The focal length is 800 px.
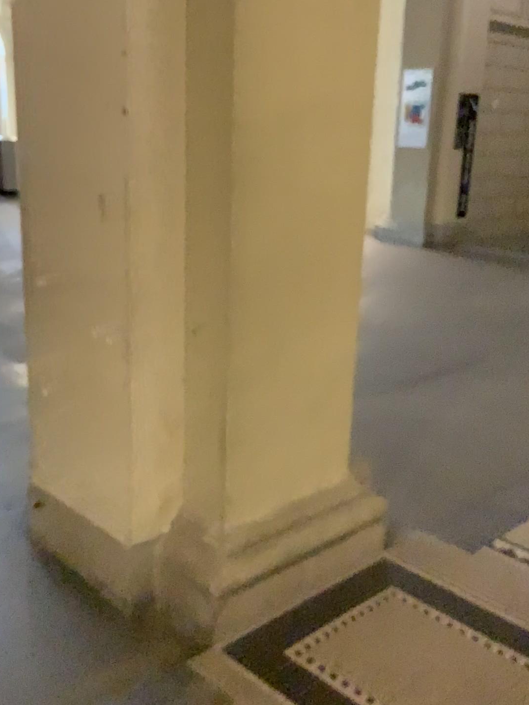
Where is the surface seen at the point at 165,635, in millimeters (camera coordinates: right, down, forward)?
(-272, 782, 2209)

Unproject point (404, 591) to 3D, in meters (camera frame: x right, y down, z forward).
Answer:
(0.43, 0.73, 2.45)

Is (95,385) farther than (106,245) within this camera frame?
Yes

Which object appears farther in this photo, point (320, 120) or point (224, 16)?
point (320, 120)

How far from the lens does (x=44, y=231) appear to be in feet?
7.53

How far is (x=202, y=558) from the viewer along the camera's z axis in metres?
2.19

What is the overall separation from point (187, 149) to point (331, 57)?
464 millimetres

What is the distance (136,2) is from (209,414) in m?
1.05

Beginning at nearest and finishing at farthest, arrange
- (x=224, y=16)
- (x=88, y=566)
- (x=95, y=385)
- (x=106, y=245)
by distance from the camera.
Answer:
(x=224, y=16) → (x=106, y=245) → (x=95, y=385) → (x=88, y=566)

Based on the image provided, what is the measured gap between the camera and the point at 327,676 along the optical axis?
205cm

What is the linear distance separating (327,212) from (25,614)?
4.70 ft

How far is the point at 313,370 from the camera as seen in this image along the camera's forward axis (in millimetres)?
2353

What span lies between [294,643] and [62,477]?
0.86 meters

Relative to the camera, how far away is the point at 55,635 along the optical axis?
2.20 meters

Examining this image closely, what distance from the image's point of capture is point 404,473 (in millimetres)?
3336

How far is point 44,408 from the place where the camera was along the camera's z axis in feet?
8.13

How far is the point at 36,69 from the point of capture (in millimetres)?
2182

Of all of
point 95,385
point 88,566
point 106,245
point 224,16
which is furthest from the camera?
point 88,566

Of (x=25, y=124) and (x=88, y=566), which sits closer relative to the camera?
(x=25, y=124)

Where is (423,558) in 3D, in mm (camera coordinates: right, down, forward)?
(523, 678, 2633)

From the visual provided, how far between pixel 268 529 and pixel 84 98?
1291mm

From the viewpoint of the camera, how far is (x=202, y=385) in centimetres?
215

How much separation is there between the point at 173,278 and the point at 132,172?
1.07 feet
